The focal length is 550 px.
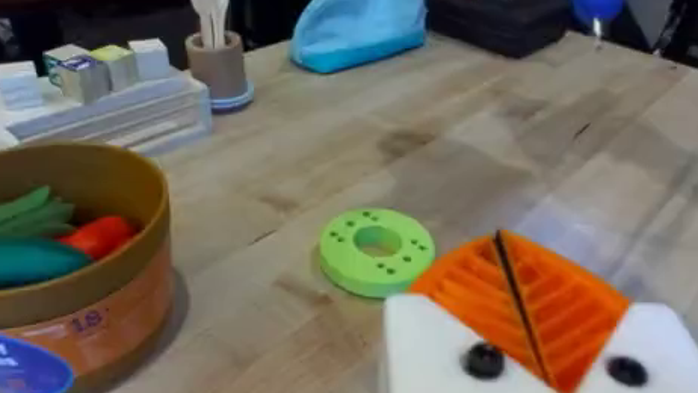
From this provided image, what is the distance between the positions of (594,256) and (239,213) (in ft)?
0.978

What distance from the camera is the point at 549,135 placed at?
624mm

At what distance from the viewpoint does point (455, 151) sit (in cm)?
57.7

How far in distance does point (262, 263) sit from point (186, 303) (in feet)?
0.210

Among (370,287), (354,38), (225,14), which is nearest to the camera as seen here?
(370,287)

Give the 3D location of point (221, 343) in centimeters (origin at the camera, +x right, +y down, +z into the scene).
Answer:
(-8.2, 9.5, 35.2)

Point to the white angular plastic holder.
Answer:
[544,390]

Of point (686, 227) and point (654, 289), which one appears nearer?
point (654, 289)

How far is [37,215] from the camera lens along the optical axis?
1.113 feet

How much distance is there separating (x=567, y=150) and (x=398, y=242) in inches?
10.90

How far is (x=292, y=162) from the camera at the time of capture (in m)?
0.539

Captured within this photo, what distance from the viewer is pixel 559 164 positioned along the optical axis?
57.1 cm

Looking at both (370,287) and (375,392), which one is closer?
(375,392)

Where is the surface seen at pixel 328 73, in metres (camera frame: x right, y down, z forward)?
(-0.026, -0.158, 0.721)

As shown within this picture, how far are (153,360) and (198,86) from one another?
29.6 centimetres

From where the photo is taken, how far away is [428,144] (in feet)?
1.921

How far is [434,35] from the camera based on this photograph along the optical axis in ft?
2.859

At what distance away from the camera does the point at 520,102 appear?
69.3 cm
